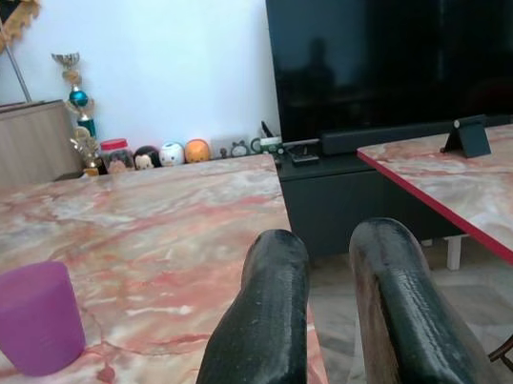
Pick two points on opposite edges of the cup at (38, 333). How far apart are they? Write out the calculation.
Physical span ≈ 9.3 cm
Endpoints: (22, 267), (48, 374)
Apparent span = √((48 - 22)² + (374 - 267)²) = 110 px
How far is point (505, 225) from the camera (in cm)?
47.4
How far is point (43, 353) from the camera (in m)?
0.304
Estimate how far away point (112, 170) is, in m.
1.394
